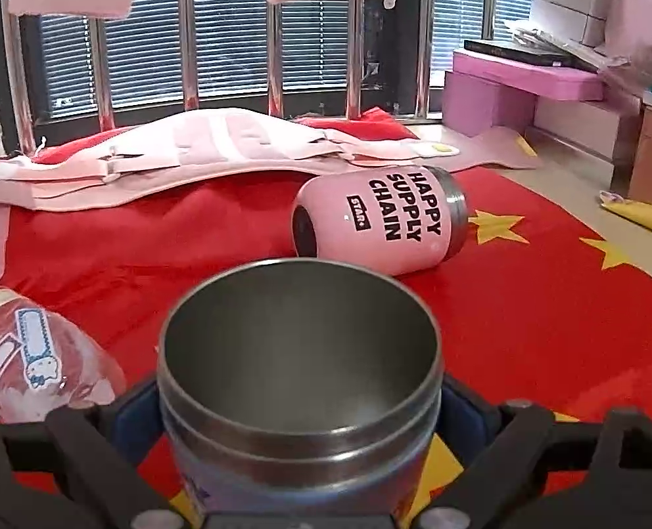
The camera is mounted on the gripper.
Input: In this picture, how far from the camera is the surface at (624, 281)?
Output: Approx. 37.3 centimetres
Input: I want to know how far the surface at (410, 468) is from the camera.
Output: Approx. 11.4 centimetres
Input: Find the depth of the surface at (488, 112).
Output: Approx. 73.0 centimetres
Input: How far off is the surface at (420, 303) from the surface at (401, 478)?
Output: Approx. 4.9 centimetres
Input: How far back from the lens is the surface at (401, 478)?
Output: Approx. 11.2 centimetres
